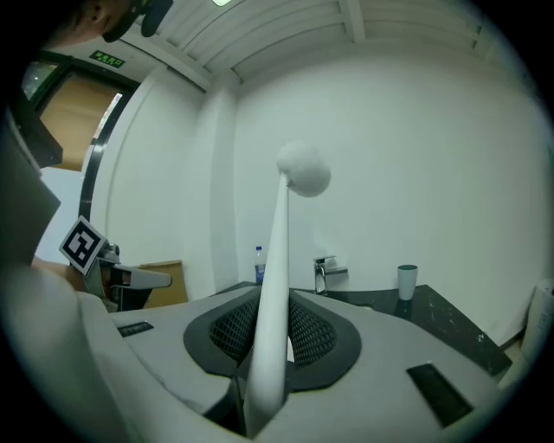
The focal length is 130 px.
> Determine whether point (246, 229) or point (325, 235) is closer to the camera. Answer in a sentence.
I'd say point (325, 235).
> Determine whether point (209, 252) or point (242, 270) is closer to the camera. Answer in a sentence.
I'd say point (209, 252).
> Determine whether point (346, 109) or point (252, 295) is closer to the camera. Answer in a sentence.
I'd say point (252, 295).
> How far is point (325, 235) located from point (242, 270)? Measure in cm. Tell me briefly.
About 62.5 centimetres, straight-line.
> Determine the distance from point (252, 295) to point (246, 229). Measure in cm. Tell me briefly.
Around 84.1 centimetres.
